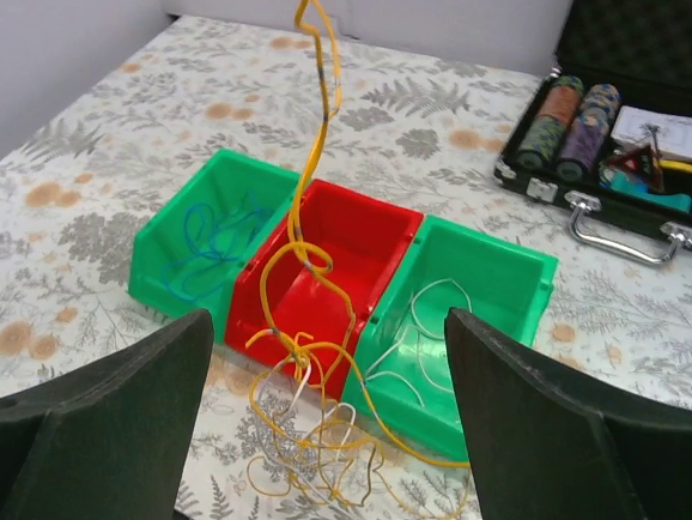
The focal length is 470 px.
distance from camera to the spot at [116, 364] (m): 0.095
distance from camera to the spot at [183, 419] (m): 0.121
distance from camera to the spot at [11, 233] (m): 0.572
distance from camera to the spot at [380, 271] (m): 0.488
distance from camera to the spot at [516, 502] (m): 0.095
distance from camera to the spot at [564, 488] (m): 0.075
